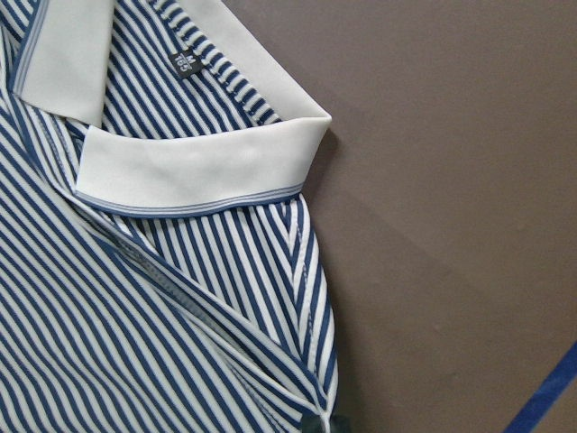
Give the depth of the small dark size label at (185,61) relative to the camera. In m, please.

around 0.223 m

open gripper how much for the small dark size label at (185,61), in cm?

around 1.4 cm

